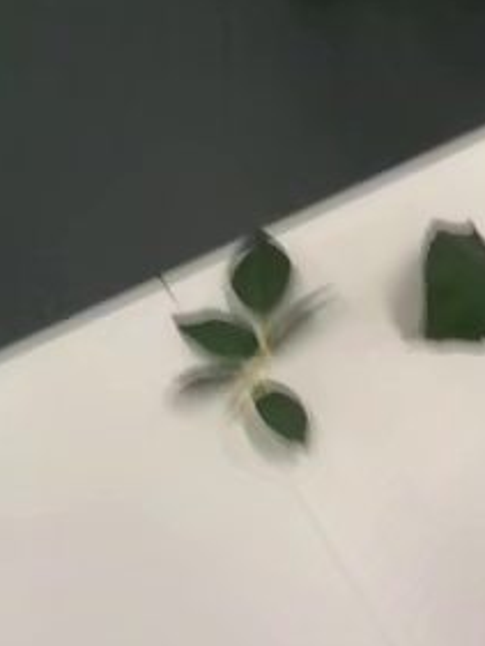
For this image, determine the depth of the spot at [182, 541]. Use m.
0.546 metres.
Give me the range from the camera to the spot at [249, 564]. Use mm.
544 millimetres.
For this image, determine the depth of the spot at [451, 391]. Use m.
0.606 metres.
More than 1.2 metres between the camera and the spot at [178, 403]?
No.
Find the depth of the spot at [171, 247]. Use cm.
152.5 centimetres.
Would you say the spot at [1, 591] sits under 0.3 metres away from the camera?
No.
